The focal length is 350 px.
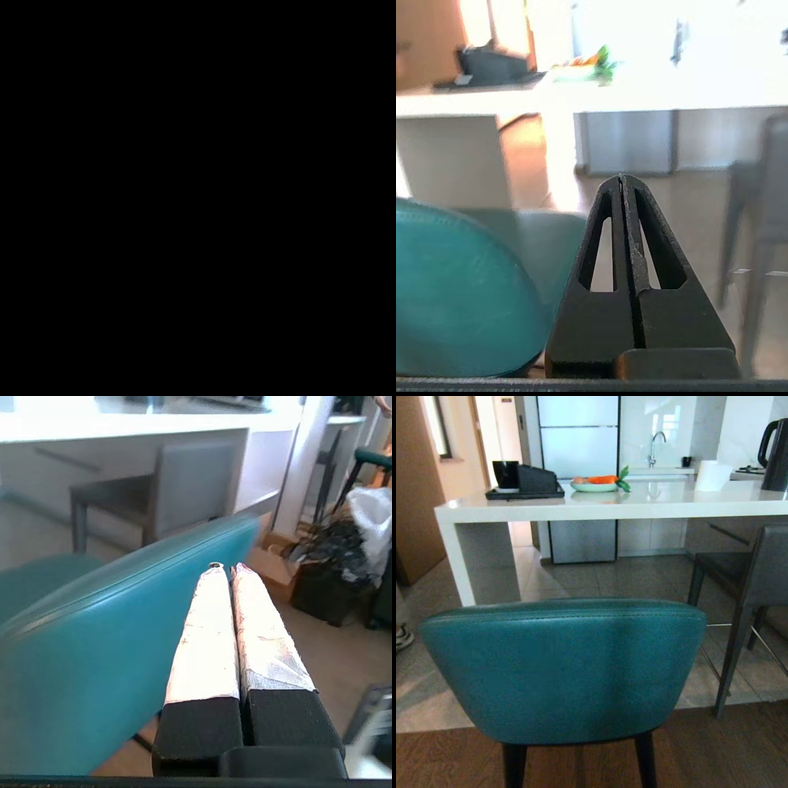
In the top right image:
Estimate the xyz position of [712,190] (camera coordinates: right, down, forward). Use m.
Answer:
(0.768, -0.033, 2.224)

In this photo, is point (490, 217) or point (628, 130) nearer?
point (490, 217)

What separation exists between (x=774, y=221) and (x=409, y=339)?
665mm

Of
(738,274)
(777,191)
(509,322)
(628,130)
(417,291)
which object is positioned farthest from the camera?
(628,130)

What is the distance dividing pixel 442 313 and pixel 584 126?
219.4 centimetres

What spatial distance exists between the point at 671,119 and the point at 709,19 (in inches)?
36.60

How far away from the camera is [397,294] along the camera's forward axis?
14.08 inches

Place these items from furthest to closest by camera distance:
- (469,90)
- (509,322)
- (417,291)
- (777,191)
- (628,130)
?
(628,130) → (469,90) → (777,191) → (509,322) → (417,291)

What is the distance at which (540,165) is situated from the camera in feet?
9.441

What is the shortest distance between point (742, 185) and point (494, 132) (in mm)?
915

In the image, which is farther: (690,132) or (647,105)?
(690,132)

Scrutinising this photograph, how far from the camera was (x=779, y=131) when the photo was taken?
25.00 inches

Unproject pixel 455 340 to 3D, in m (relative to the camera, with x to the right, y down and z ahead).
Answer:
(-0.157, 0.165, 0.400)

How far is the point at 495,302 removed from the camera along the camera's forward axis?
1.280 ft

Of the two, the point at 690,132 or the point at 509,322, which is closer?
the point at 509,322

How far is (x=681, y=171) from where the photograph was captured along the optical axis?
255.4 centimetres

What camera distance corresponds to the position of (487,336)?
41.1 cm

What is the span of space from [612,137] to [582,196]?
50.2cm

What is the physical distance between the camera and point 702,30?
2.661 m

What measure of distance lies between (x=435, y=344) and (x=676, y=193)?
197.2cm

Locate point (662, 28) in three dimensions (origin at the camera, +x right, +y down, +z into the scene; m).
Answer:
(0.425, -1.022, 2.128)

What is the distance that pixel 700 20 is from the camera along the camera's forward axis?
263.4cm

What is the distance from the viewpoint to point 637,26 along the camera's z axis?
214.8cm
